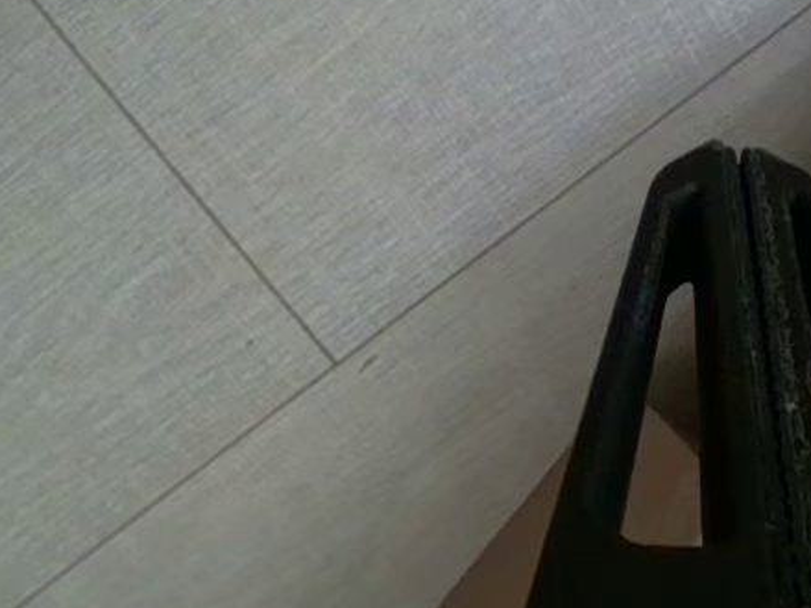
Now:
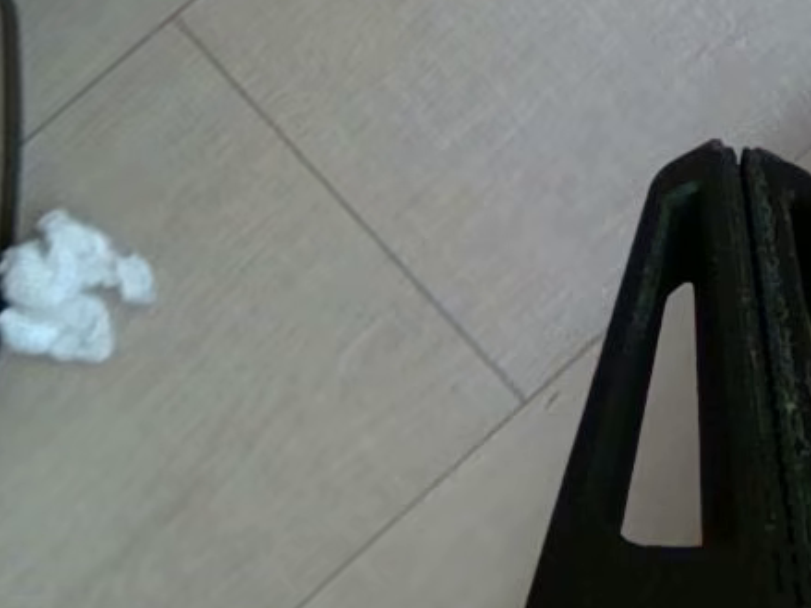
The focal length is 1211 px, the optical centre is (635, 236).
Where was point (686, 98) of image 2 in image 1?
[554, 26]
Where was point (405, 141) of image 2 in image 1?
[209, 44]
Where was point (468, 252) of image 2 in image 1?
[278, 184]
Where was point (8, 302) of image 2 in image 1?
out of view
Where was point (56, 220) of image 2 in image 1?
out of view
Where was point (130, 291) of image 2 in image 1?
out of view
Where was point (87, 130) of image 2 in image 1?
out of view
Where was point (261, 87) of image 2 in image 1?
out of view
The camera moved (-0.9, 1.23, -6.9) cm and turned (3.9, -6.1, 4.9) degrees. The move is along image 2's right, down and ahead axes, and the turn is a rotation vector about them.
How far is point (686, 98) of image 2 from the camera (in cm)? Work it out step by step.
Match in image 1: (554, 26)
Lens distortion: small
Corrected for the turn = (554, 26) rotated by (-3.9, 6.1, -4.9) degrees = (669, 112)
Disparity in x = 669 - 686 = -17 px
Pixels from centre = 669 - 635 = 34 px
Depth = (focal length * move right - pixels from centre * move ahead) / disparity = (1211 * (-0.9) - 34 * (-6.9)) / (-17) = (-1089.9 - (-234.6)) / (-17) = -855.3 / (-17) = 50.3 cm
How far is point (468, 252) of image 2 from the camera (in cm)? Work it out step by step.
Match in image 1: (278, 184)
Lens distortion: small
Corrected for the turn = (278, 184) rotated by (-3.9, 6.1, -4.9) degrees = (415, 291)
Disparity in x = 415 - 468 = -53 px
Pixels from centre = 415 - 635 = -220 px
Depth = (focal length * move right - pixels from centre * move ahead) / disparity = (1211 * (-0.9) - (-220) * (-6.9)) / (-53) = (-1089.9 - 1518) / (-53) = -2607.9 / (-53) = 49.2 cm
